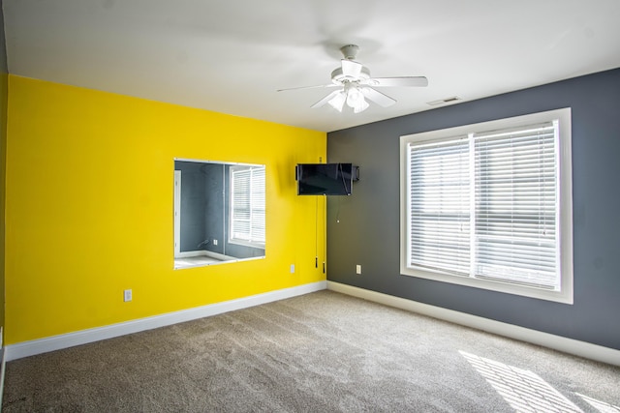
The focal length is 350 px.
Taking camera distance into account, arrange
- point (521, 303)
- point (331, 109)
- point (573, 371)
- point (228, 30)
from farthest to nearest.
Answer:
point (331, 109) → point (521, 303) → point (573, 371) → point (228, 30)

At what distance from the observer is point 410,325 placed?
156 inches

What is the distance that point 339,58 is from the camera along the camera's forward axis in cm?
280

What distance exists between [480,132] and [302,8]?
265cm

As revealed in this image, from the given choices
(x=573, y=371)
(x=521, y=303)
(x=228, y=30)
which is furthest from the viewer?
(x=521, y=303)

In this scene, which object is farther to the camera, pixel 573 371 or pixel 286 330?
pixel 286 330

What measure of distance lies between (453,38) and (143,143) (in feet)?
10.4

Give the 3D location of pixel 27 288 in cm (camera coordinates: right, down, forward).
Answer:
(-253, 74, 316)

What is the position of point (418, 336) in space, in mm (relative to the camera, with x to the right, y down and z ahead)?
(1121, 1348, 3660)

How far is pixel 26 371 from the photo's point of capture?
285 cm

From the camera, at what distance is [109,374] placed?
2824mm

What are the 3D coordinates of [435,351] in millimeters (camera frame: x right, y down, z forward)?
(1168, 1352, 3281)

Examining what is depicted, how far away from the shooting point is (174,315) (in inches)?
158

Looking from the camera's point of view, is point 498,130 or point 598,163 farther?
point 498,130

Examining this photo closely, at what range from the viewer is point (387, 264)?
4789 mm

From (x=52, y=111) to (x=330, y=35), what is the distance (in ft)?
8.89

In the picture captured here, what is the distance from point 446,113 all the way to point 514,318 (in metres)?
2.38

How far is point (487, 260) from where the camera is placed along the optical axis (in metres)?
3.84

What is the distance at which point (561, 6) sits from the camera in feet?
6.81

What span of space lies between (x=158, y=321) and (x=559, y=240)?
4.15 meters

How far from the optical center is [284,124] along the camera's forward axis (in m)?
5.11

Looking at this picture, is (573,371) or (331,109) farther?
(331,109)

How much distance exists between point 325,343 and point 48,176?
9.98 ft
